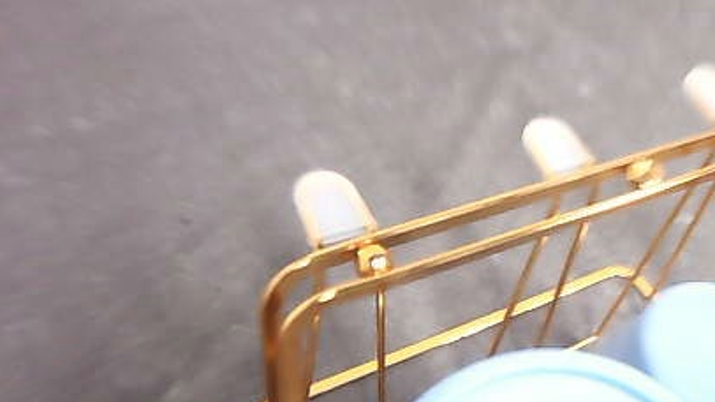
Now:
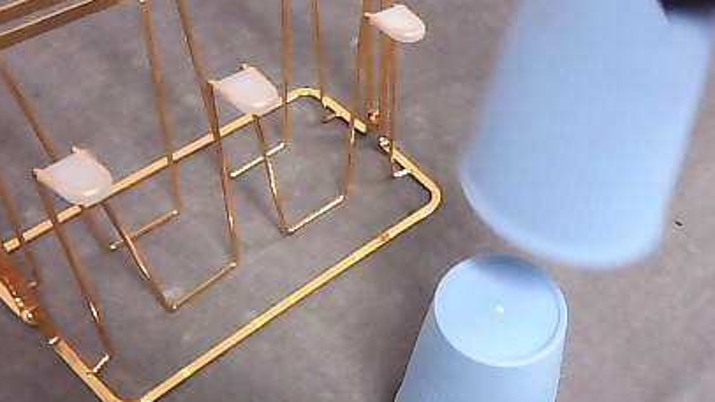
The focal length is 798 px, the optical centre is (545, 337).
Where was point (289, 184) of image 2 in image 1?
hidden
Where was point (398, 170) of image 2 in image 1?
out of view
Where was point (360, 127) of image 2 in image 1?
hidden
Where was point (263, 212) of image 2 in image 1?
out of view
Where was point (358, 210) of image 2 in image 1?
out of view
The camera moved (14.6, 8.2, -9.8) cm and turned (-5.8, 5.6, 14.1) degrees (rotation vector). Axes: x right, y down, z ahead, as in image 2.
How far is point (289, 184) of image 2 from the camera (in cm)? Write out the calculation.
Match in image 1: hidden, so can't triangulate
Estimated depth ≈ 50.7 cm
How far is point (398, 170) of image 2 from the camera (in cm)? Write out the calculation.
Match in image 1: out of view, so can't triangulate
Estimated depth ≈ 53.1 cm
